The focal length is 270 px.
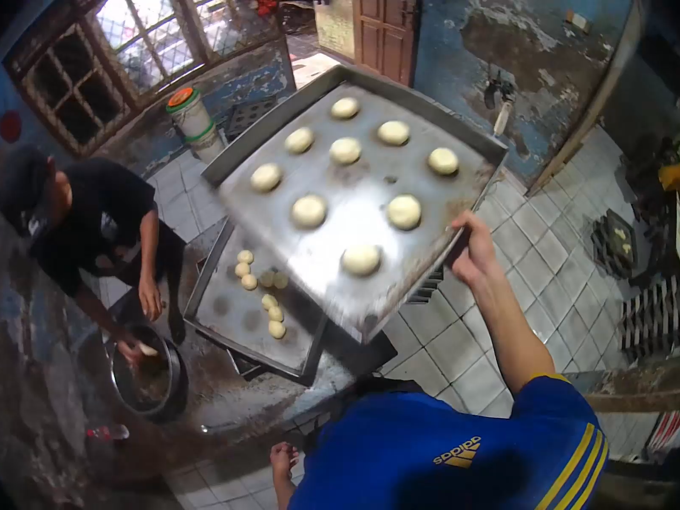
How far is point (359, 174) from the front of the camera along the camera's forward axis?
1.584 feet

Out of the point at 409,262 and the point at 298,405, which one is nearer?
the point at 409,262

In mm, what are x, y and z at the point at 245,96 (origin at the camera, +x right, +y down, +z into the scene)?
(-873, -1466, 2021)

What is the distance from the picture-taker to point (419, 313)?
1495 mm

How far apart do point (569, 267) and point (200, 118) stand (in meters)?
3.24

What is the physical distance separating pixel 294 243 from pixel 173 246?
2.965ft

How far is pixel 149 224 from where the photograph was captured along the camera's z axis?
0.70 m

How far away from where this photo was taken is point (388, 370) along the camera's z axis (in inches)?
54.94

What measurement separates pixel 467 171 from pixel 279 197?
36.9 centimetres

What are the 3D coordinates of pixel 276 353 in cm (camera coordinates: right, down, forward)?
(-19.2, 29.4, 74.0)

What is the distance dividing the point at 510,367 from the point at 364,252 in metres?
0.31

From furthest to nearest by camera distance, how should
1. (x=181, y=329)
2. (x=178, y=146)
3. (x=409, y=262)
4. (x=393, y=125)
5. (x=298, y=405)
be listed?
(x=178, y=146)
(x=181, y=329)
(x=298, y=405)
(x=393, y=125)
(x=409, y=262)

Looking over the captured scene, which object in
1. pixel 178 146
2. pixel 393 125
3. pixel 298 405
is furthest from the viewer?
pixel 178 146

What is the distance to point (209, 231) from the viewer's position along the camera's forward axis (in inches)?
39.84

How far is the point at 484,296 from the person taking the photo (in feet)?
1.18

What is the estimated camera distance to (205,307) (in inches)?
32.53

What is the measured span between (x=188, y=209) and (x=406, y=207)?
7.017ft

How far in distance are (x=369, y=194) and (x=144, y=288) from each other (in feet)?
2.27

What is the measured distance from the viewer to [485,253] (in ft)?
1.17

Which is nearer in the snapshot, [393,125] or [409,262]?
[409,262]

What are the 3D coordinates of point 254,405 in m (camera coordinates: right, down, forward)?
(-0.277, 0.485, 0.726)

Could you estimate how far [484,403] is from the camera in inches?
51.77
